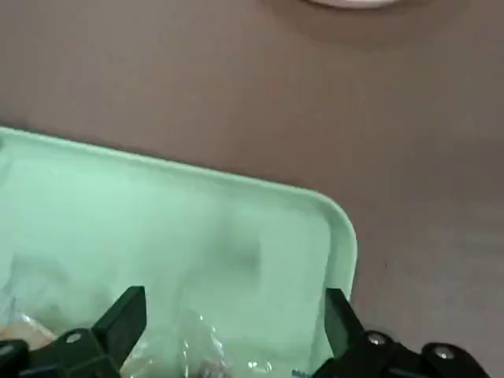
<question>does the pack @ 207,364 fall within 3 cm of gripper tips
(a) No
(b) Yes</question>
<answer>a</answer>
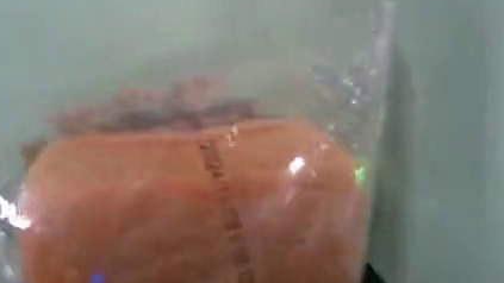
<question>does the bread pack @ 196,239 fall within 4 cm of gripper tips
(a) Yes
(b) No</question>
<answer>b</answer>
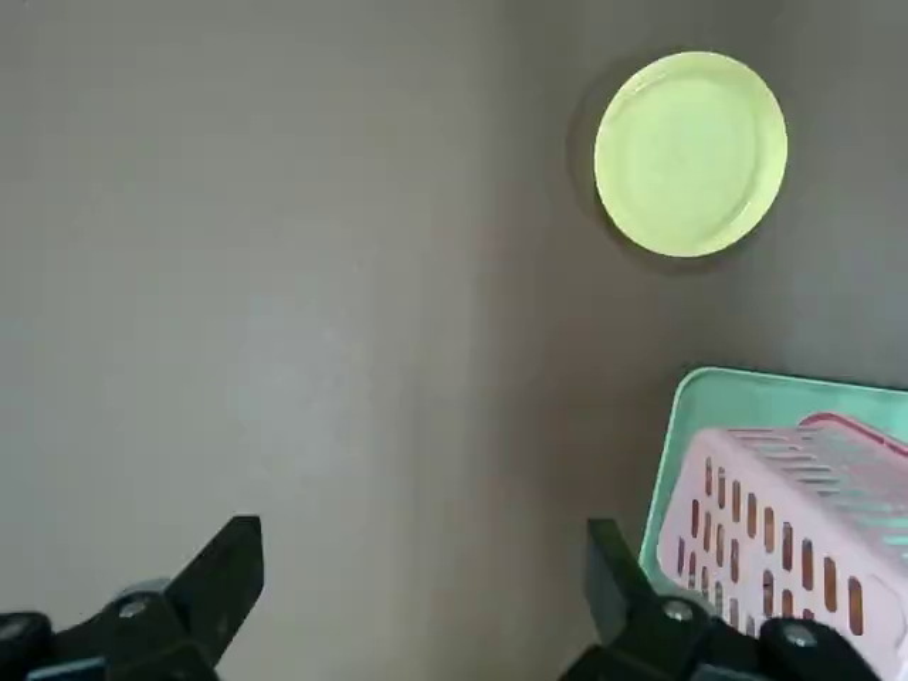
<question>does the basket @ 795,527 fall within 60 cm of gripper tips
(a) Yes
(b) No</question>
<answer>a</answer>
